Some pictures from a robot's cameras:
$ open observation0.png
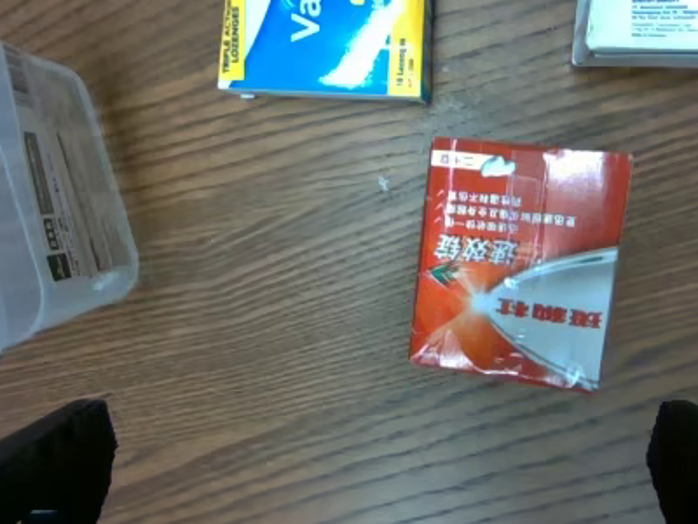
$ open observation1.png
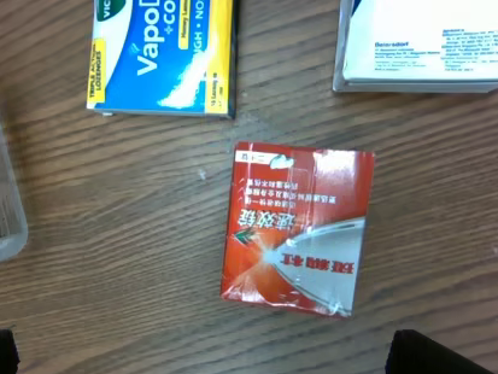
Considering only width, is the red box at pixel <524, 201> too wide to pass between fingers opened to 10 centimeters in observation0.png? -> No.
